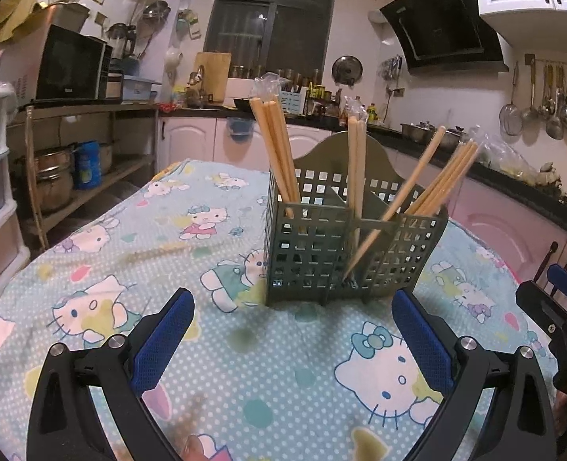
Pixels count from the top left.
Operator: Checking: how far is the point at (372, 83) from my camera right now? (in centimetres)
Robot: 191.3 centimetres
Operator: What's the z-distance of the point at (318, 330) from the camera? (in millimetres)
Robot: 201 millimetres
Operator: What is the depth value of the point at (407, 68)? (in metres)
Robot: 1.344 metres
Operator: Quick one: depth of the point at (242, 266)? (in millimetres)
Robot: 266 millimetres
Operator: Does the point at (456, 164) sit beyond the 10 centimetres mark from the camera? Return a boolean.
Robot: True
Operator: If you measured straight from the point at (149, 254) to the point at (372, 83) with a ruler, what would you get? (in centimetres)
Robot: 240.4 centimetres
